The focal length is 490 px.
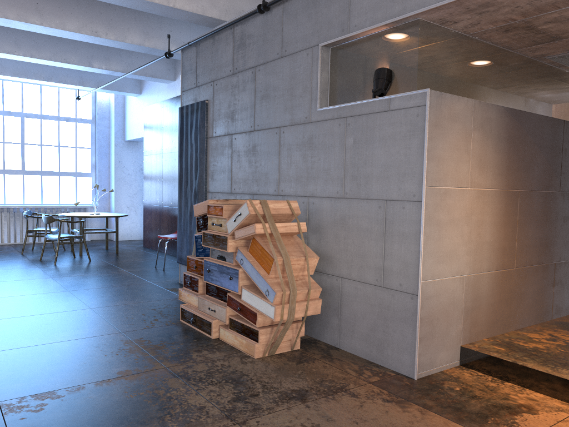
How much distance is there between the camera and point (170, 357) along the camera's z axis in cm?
403

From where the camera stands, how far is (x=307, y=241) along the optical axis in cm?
470

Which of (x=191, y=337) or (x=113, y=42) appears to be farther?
(x=113, y=42)

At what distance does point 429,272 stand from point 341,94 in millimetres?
1809

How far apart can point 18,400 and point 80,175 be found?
10039mm

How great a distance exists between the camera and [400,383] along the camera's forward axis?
142 inches

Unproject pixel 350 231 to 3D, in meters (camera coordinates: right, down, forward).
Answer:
(0.39, 0.06, 4.22)

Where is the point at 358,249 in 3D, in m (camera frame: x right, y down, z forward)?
(0.44, 0.22, 4.15)

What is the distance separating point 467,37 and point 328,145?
146cm

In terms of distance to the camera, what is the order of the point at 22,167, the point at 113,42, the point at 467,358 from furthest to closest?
the point at 22,167 > the point at 113,42 > the point at 467,358

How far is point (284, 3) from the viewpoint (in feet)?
16.2

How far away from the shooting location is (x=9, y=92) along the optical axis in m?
11.2

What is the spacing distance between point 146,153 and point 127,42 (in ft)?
13.2

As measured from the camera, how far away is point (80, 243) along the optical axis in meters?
9.59

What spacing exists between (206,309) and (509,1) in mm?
3580

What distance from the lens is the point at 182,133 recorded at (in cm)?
686

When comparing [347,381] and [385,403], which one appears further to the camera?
[347,381]

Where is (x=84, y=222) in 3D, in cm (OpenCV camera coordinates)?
(-548, -4, 1222)

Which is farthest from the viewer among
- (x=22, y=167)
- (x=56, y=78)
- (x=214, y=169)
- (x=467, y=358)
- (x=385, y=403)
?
(x=22, y=167)

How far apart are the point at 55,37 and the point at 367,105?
6.81 meters

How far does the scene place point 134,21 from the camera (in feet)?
23.7

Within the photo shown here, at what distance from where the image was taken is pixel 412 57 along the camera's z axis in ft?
12.4

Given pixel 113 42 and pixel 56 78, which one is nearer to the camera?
pixel 113 42
